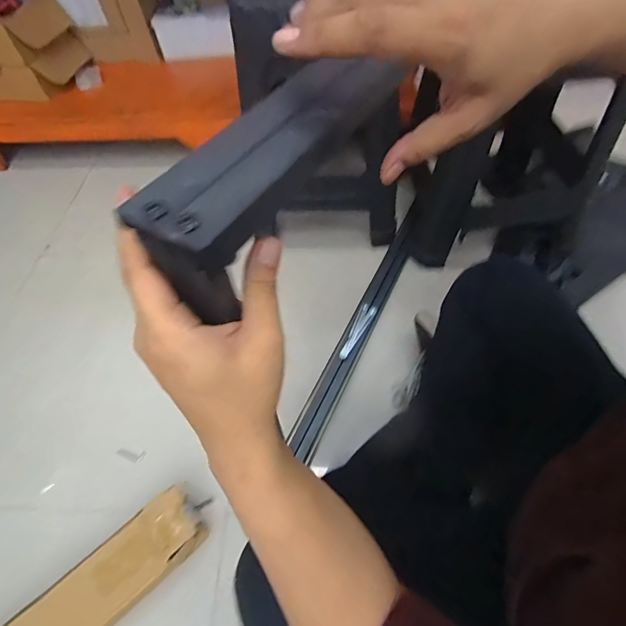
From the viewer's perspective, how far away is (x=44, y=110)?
116.6 centimetres

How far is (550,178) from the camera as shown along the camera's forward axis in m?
1.044

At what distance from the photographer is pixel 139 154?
1.232 meters

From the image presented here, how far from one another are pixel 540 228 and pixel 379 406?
0.611 metres

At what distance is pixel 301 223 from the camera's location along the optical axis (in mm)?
996

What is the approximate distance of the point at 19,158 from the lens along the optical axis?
4.202 ft

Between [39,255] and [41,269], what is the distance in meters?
0.068

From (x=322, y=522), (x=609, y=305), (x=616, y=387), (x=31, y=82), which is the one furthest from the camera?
(x=31, y=82)

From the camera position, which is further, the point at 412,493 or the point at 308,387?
the point at 308,387

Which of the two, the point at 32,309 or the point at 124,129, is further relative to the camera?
the point at 124,129

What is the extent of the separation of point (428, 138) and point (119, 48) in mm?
1538

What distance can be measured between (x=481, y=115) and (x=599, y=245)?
980mm

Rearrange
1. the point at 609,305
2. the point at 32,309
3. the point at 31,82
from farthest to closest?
the point at 31,82 → the point at 32,309 → the point at 609,305

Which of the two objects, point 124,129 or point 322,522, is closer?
point 322,522

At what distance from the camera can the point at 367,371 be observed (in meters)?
0.776

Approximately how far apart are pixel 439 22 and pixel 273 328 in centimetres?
17.7

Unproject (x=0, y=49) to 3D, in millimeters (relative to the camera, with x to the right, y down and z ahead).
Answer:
(-907, -764, 1102)

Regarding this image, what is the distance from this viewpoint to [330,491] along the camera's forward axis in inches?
11.99

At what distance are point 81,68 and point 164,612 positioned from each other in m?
1.646

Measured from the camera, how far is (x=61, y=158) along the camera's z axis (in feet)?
4.159

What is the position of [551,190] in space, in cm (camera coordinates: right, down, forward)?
(65.2, -33.6, 103.9)

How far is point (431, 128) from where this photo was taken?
0.779 feet

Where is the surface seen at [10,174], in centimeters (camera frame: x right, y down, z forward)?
(-100.9, -46.3, 126.5)
